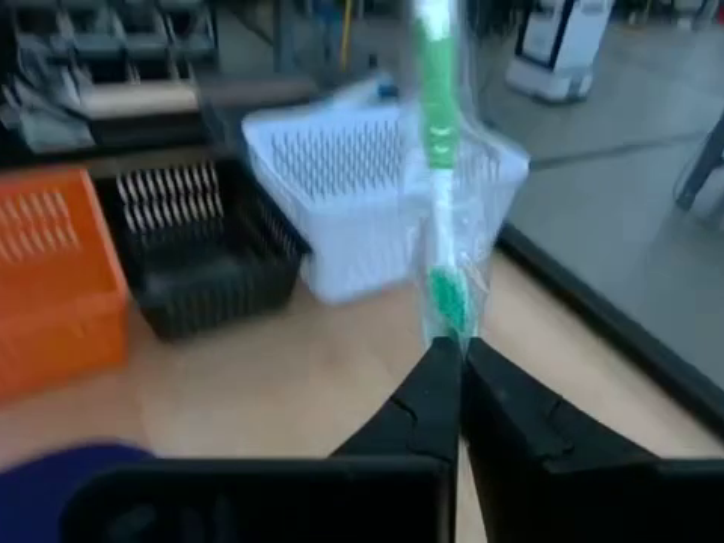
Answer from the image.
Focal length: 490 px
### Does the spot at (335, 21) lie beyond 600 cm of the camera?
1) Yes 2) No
2)

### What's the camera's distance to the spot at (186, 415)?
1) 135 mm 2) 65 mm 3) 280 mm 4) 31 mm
3)

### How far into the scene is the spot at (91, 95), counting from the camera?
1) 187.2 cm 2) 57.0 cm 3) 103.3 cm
2)

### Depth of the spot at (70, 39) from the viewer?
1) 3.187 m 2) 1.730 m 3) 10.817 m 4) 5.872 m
2)

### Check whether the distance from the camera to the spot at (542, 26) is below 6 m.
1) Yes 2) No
1)

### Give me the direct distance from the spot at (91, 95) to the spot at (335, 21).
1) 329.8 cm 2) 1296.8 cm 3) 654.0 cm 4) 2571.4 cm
1)

